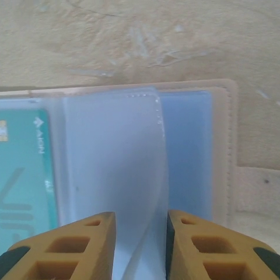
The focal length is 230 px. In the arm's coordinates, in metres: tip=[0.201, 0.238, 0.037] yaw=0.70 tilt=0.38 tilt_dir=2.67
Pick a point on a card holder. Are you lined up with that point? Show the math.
Card holder: at (220, 146)
Where the gripper would land: (144, 212)
Error right in the picture ≈ 0.034 m
Error up in the picture ≈ 0.028 m
Picture right, in the arm's axes = (cos(yaw), sin(yaw)) = (cos(0.70), sin(0.70)) = (0.765, 0.644)
Picture up, in the arm's axes = (-sin(yaw), cos(yaw)) = (-0.644, 0.765)
Move = error right * picture right + error up * picture up = 0.034 * (0.765, 0.644) + 0.028 * (-0.644, 0.765) = (0.008, 0.043) m
Target = tip + move = (0.201, 0.238) + (0.008, 0.043) = (0.209, 0.281) m
Distance to move = sqrt(0.008^2 + 0.043^2) = 0.044 m
Lined up (within 0.02 m)? 0.044 >= 0.02, so no
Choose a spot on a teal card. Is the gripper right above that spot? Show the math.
Teal card: at (7, 181)
Where the gripper would land: (144, 212)
Error right in the picture ≈ -0.078 m
Error up in the picture ≈ 0.007 m
Picture right, in the arm's axes = (cos(yaw), sin(yaw)) = (cos(0.70), sin(0.70)) = (0.765, 0.644)
Picture up, in the arm's axes = (-sin(yaw), cos(yaw)) = (-0.644, 0.765)
Move = error right * picture right + error up * picture up = -0.078 * (0.765, 0.644) + 0.007 * (-0.644, 0.765) = (-0.064, -0.045) m
Target = tip + move = (0.201, 0.238) + (-0.064, -0.045) = (0.137, 0.193) m
Distance to move = sqrt((-0.064)^2 + (-0.045)^2) = 0.078 m
Lined up (within 0.02 m)? 0.078 >= 0.02, so no
